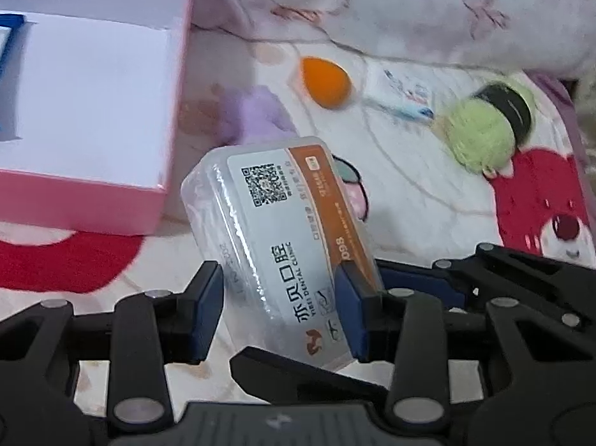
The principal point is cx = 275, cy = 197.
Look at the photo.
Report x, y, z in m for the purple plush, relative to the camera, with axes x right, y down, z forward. (-0.015, -0.053, 0.443)
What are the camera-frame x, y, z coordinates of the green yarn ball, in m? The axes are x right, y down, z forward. (0.230, -0.048, 0.482)
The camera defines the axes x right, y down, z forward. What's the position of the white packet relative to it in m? (0.135, -0.091, 0.512)
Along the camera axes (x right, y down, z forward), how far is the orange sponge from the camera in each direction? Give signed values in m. (0.048, -0.087, 0.467)
